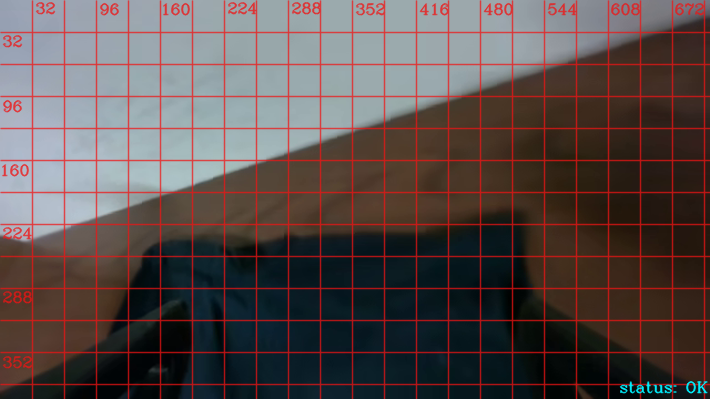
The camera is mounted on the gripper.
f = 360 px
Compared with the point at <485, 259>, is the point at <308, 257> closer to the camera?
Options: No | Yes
No
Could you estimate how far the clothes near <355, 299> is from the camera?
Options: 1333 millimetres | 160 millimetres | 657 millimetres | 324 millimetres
324 millimetres
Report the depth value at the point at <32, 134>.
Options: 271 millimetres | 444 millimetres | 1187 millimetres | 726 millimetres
444 millimetres
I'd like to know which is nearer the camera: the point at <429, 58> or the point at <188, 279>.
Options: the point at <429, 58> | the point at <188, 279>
the point at <429, 58>
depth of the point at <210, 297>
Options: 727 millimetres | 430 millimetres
430 millimetres
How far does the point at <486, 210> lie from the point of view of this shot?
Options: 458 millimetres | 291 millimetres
291 millimetres
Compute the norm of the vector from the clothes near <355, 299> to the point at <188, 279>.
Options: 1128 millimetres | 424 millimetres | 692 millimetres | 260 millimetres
260 millimetres
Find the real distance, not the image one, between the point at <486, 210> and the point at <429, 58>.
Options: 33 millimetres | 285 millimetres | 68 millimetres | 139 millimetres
139 millimetres
